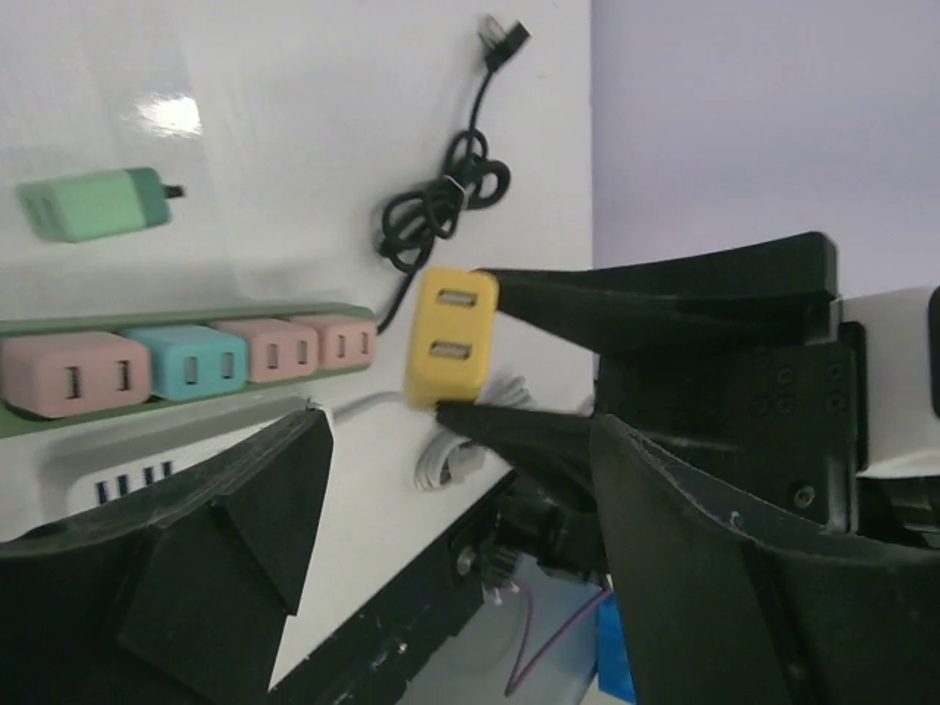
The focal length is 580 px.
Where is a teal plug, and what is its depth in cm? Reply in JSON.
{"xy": [103, 204], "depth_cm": 24.5}
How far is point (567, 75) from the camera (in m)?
0.639
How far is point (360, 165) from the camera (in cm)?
41.2
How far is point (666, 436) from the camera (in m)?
0.214
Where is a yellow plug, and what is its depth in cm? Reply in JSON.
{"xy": [451, 329], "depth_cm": 18.4}
